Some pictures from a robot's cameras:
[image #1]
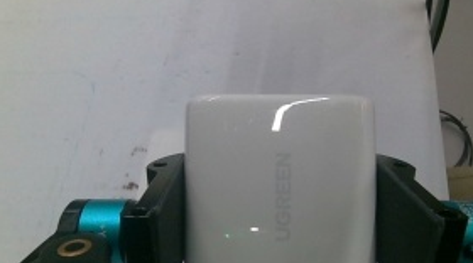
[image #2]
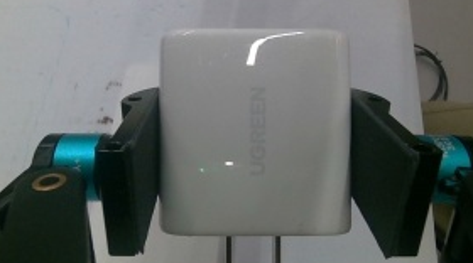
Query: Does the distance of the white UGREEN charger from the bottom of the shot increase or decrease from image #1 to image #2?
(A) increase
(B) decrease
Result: A
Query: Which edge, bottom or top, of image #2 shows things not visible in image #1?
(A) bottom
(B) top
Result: A
